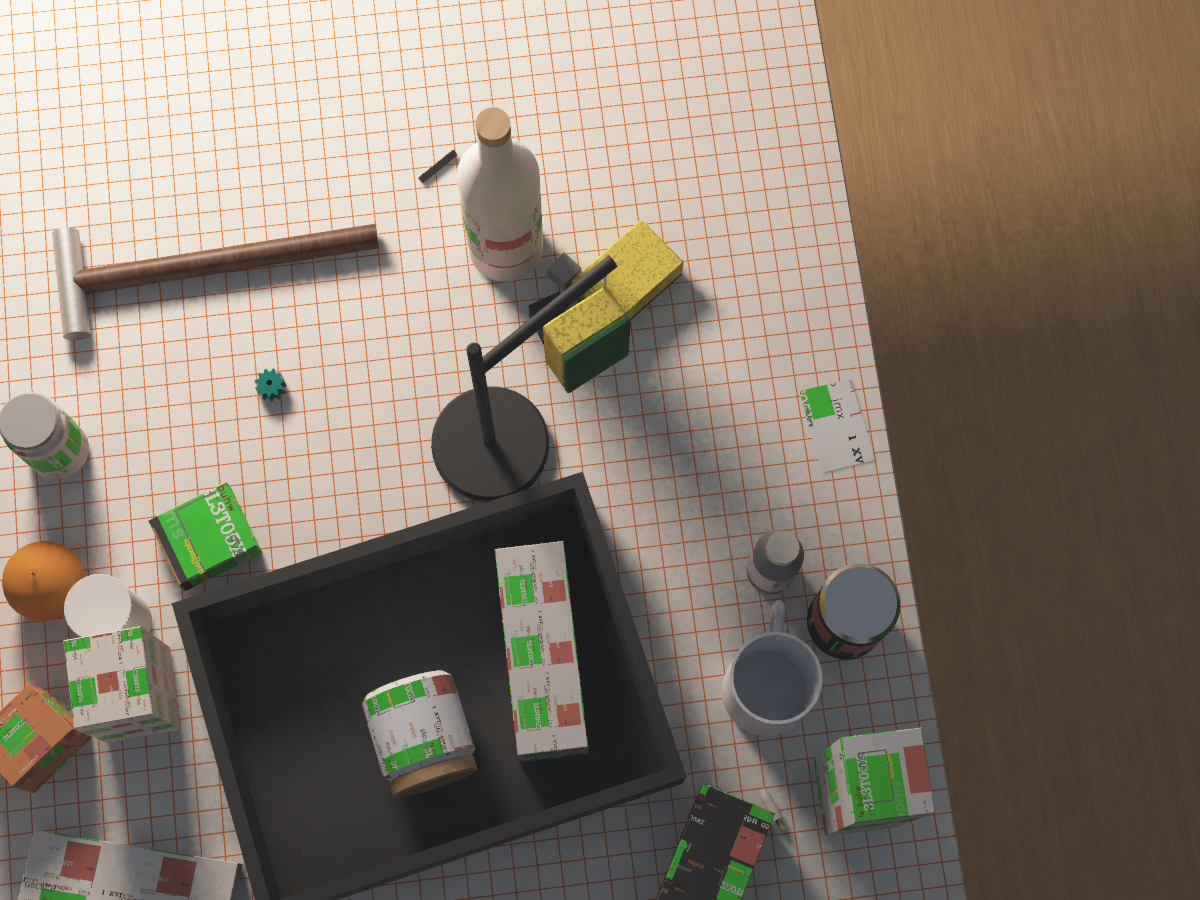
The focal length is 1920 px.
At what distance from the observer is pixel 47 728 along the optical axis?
1749 mm

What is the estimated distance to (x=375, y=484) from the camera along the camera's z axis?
6.183 feet

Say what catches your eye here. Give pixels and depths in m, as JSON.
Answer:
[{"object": "cube", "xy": [564, 271], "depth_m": 1.916}, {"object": "box", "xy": [205, 536], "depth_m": 1.839}]

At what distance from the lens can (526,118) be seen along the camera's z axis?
1.982 meters

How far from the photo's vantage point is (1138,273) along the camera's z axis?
2.667 meters

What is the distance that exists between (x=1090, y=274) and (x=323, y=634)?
132.0 cm

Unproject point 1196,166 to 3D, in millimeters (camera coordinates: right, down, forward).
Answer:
(839, -399, 2708)

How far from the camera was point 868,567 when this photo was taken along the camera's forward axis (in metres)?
1.758

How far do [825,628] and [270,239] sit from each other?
683mm

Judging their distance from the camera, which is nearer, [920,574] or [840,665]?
[840,665]

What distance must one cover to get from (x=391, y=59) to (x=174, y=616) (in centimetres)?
61.5

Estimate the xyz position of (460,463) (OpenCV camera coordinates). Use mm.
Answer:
(-136, 13, 1876)

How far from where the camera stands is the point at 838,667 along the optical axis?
72.64 inches

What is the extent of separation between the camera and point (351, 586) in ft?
6.090

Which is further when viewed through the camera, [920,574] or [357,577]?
[920,574]

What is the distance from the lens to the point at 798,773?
1820 millimetres

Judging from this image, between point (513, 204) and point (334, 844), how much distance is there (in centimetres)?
61.7

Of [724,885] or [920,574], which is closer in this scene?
[724,885]
